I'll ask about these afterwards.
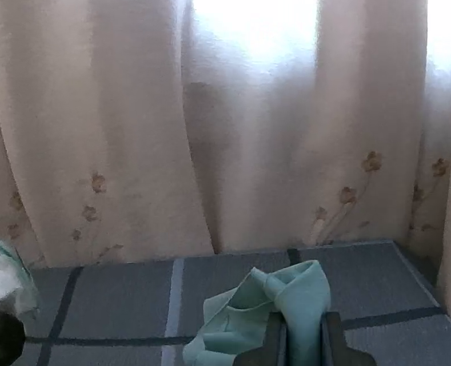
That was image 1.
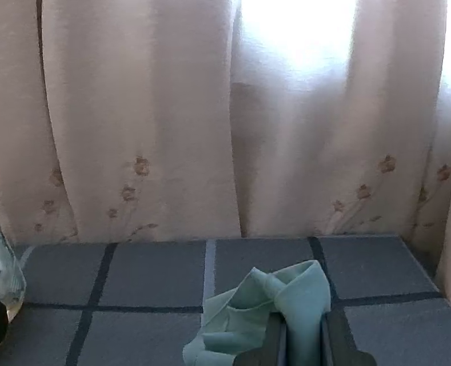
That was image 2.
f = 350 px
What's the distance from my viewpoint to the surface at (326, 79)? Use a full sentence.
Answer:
The range from the camera to the surface at (326, 79) is 29.6 centimetres.
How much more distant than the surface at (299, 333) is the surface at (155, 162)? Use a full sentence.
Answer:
Along the optical axis, the surface at (155, 162) is offset behind the surface at (299, 333) by 22.8 centimetres.
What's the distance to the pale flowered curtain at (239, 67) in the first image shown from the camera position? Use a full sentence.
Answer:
The pale flowered curtain at (239, 67) in the first image shown lies at roughly 26.4 centimetres from the camera.
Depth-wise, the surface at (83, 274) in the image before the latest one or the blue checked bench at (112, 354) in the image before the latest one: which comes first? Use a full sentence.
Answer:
In the comparison between the surface at (83, 274) in the image before the latest one and the blue checked bench at (112, 354) in the image before the latest one, the closer to the camera is the blue checked bench at (112, 354) in the image before the latest one.
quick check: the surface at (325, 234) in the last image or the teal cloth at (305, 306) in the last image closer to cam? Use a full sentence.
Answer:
In the depth comparison of the surface at (325, 234) in the last image and the teal cloth at (305, 306) in the last image, the closer one is the teal cloth at (305, 306) in the last image.
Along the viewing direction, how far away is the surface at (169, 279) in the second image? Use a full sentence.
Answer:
From where the picture was taken, the surface at (169, 279) in the second image is about 30.6 centimetres away.
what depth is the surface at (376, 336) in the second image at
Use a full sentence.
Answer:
The distance between the lens and the surface at (376, 336) in the second image is 22.9 centimetres.
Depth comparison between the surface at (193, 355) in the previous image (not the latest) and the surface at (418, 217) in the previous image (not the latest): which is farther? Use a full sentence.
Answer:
Of the surface at (193, 355) in the previous image (not the latest) and the surface at (418, 217) in the previous image (not the latest), the camera is farther from the surface at (418, 217) in the previous image (not the latest).
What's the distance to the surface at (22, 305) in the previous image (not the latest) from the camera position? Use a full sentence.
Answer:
The z-distance from the camera to the surface at (22, 305) in the previous image (not the latest) is 12.3 centimetres.
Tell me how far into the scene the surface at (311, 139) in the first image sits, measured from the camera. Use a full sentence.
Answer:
The camera sees the surface at (311, 139) in the first image at a depth of 28.1 centimetres.
